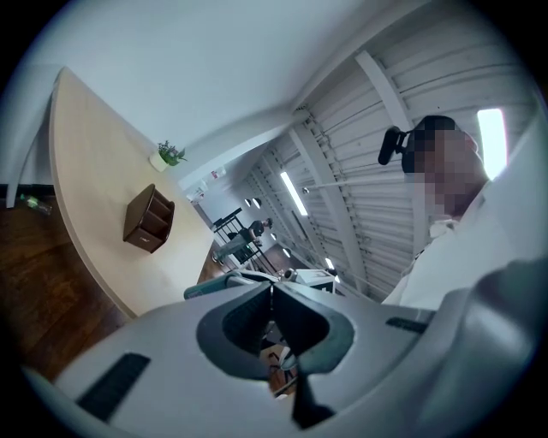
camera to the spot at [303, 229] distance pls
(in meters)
4.227
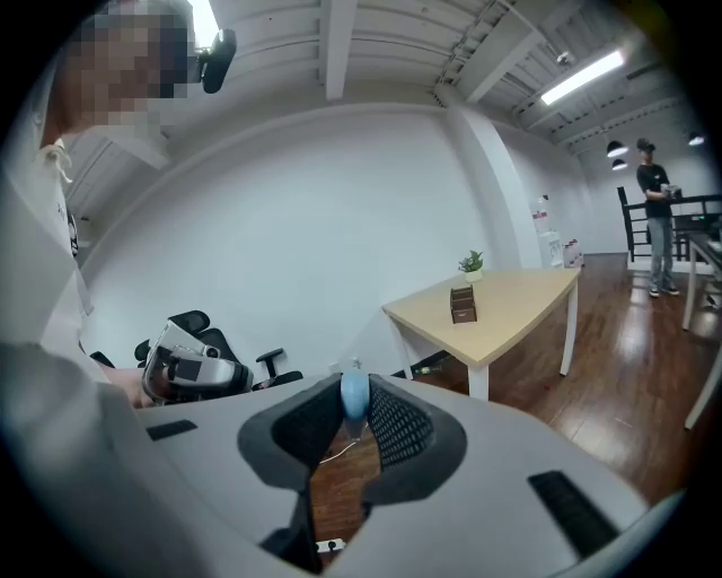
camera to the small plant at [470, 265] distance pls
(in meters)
1.115
